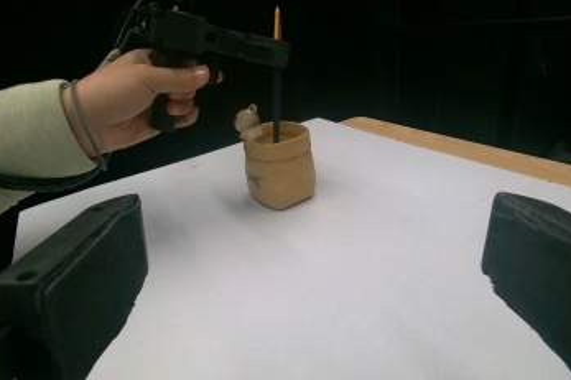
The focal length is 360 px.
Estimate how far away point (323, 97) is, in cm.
132.2
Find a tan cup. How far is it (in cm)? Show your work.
Location: (280, 168)
Edges: (245, 170), (312, 161)
Apparent size = √((312 − 245)² + (170 − 161)²) = 68 px
Physical size ≈ 7.3 cm
Distance from the camera = focal length × physical size / apparent size = 360 × 7.3 / 68 = 38.6 cm
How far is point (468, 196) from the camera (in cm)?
36.7
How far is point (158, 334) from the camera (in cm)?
25.2
